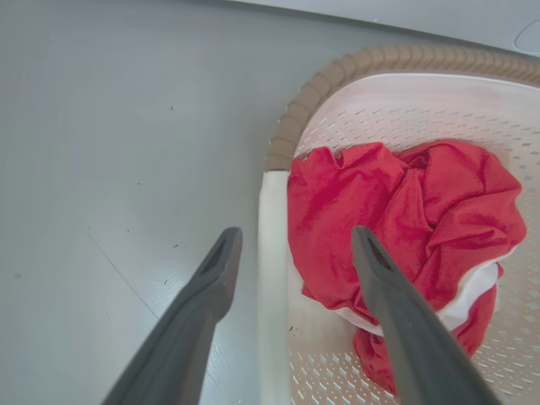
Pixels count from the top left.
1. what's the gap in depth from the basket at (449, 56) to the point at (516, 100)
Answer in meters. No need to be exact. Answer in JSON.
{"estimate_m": 0.04}
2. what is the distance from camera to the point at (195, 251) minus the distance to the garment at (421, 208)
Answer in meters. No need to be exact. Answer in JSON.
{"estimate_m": 0.04}
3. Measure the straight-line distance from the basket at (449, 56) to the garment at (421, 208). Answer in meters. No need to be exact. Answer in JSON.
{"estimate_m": 0.12}
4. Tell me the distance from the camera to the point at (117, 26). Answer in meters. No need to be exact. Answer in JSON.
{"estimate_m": 0.23}
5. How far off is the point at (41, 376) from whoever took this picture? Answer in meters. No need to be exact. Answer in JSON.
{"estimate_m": 0.23}
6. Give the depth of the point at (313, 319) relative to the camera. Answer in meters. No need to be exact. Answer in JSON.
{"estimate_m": 0.25}
